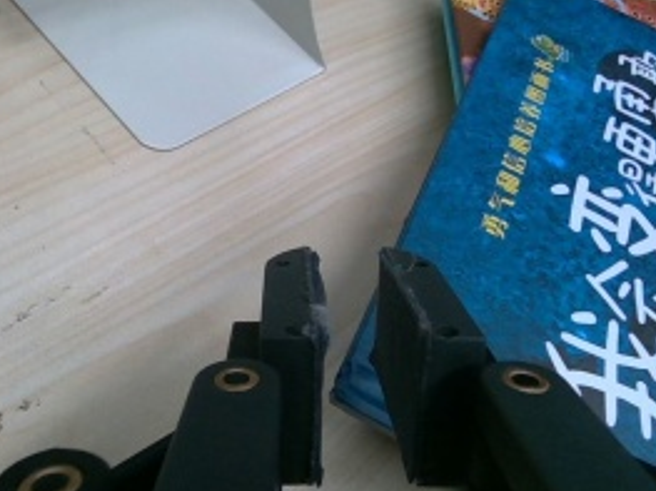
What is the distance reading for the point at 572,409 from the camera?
66 mm

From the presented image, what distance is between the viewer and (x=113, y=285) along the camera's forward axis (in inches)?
6.22

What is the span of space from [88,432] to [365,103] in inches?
6.27

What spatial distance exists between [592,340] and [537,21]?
13.7 cm

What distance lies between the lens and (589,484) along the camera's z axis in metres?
0.054

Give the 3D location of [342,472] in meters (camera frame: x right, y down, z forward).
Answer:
(0.004, 0.063, 0.149)

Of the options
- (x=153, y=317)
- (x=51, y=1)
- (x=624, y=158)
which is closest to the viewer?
(x=153, y=317)

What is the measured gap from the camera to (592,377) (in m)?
0.135

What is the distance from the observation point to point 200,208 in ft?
0.588

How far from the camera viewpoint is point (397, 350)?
91mm

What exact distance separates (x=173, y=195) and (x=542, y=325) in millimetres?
119

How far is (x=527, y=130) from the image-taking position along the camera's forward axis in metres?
0.181

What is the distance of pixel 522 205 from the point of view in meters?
0.162

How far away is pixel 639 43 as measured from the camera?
22.8 cm

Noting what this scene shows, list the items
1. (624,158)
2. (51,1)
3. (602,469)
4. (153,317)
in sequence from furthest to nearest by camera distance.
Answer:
1. (51,1)
2. (624,158)
3. (153,317)
4. (602,469)

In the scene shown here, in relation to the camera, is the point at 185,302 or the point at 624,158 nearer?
the point at 185,302

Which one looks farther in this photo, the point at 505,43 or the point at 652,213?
the point at 505,43

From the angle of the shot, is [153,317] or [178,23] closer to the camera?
[153,317]

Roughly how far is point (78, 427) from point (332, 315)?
0.261 feet

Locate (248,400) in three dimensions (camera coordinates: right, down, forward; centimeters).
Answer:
(-1.0, 1.9, 6.7)

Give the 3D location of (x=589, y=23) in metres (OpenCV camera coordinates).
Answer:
(0.107, -0.091, 0.228)

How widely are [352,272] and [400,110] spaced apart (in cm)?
8.3

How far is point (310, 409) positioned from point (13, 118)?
0.517 feet
